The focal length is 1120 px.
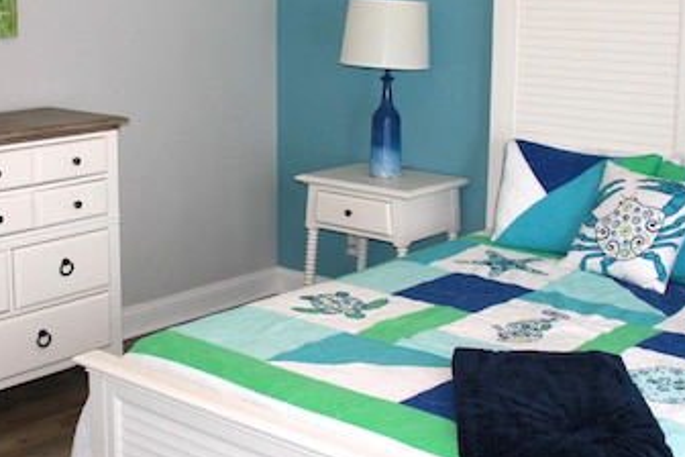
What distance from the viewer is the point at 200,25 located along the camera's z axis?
4.53 metres

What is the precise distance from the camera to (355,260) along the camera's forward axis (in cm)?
477

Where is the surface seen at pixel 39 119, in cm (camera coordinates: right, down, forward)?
(-102, -36, 370)

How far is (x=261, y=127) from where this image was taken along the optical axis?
16.0ft

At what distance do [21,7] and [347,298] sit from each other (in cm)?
165

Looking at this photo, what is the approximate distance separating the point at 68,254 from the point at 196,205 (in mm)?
1031

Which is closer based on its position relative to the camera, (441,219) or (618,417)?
(618,417)

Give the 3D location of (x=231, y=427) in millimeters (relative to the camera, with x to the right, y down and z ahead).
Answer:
(-248, 441, 2518)

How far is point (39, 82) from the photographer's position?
13.0 ft

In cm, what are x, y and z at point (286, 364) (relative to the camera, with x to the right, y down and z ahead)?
(-13, 32, 266)

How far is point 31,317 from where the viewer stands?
3.62 metres

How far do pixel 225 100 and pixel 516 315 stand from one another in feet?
6.81

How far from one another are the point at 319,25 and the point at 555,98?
1176 millimetres

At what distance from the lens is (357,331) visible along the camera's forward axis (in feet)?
9.43

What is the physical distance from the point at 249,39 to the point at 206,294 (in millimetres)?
1102

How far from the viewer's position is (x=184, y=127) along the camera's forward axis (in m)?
4.54

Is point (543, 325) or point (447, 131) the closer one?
point (543, 325)

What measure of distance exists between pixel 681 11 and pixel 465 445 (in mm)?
2004

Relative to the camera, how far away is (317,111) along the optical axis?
4.79m

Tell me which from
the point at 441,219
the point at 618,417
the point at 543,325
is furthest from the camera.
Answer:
the point at 441,219

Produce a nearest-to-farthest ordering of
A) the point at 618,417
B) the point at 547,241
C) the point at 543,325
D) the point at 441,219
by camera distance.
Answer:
the point at 618,417 → the point at 543,325 → the point at 547,241 → the point at 441,219

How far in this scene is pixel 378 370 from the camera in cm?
262

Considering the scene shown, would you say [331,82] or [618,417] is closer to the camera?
[618,417]
